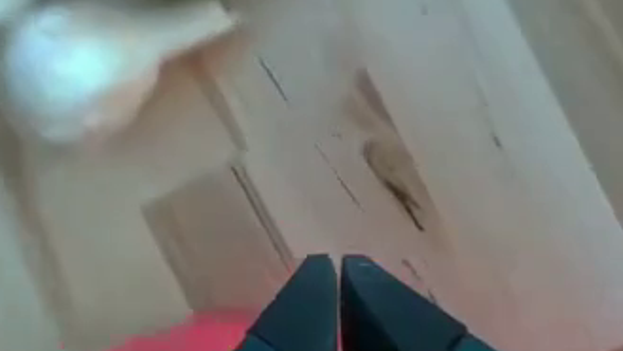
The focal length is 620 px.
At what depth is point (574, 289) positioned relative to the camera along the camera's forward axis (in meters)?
0.182

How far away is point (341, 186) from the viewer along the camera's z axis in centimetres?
19.2

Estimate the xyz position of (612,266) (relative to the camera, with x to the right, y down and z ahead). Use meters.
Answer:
(0.086, 0.026, 0.179)

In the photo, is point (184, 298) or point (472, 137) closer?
point (472, 137)

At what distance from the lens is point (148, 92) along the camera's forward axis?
19.0 cm

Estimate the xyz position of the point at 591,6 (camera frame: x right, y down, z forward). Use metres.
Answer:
(0.078, -0.047, 0.174)

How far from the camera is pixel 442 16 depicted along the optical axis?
0.182m

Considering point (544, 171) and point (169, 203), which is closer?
point (544, 171)

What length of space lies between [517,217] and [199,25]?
0.110m

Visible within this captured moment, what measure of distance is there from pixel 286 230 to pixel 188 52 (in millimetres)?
66

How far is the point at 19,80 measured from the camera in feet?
0.561

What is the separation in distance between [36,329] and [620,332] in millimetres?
193

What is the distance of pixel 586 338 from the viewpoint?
0.598 ft

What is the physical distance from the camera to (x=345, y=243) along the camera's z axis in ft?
0.635

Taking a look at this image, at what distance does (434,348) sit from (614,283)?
13.2cm

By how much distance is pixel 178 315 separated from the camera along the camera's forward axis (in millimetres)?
207

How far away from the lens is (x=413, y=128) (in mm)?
186

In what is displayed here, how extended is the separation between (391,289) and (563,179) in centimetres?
11.1

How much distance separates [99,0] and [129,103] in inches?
1.22

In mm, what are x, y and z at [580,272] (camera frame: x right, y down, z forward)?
(78, 28, 181)
